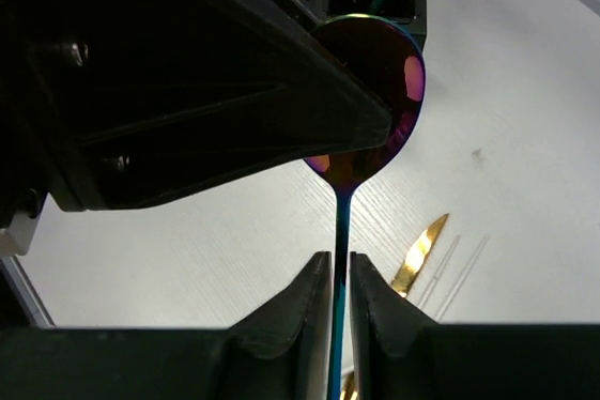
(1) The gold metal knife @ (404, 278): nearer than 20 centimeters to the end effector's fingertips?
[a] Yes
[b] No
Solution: b
